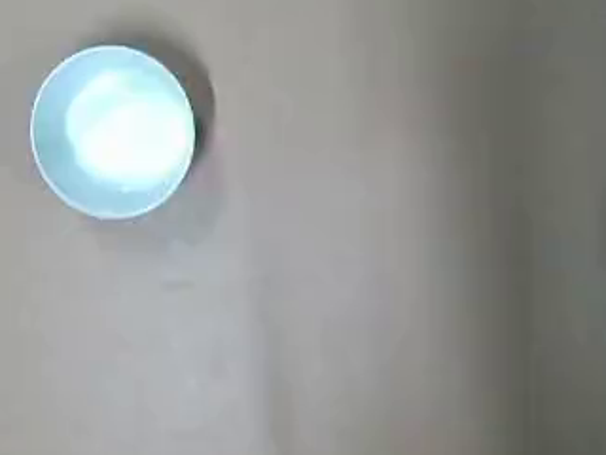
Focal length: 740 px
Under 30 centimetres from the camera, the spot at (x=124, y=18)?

no

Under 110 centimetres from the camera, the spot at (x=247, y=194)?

yes

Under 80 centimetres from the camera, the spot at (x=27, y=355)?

yes

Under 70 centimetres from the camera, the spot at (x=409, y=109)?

yes

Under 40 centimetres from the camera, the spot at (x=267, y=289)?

no

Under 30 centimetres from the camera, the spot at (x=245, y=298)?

no

